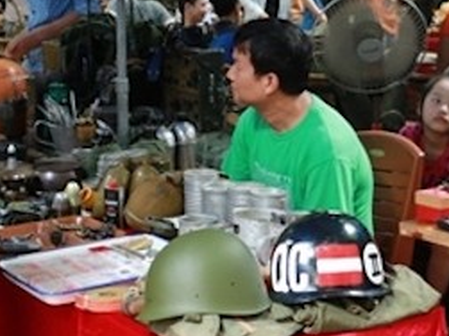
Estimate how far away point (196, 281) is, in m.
2.287
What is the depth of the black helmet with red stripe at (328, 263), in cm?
237.9
